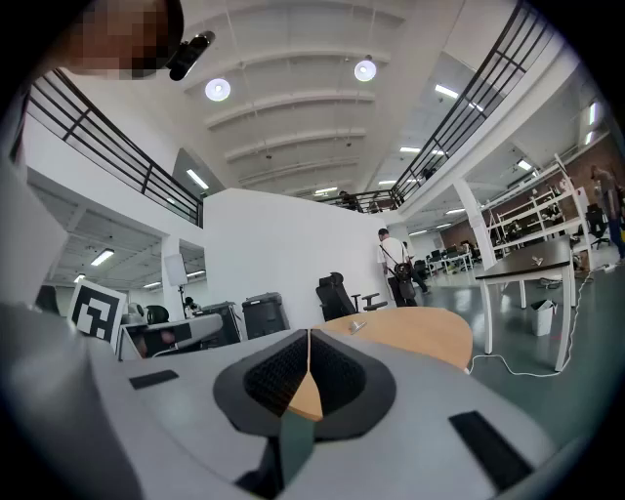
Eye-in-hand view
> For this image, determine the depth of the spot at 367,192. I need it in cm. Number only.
501.0
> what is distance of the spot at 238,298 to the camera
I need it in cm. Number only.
269.2
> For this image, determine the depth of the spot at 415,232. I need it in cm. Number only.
641.2
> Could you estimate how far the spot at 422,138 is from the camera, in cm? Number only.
450.3
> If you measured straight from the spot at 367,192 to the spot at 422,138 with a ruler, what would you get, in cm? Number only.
402.2
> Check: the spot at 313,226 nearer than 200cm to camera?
No.
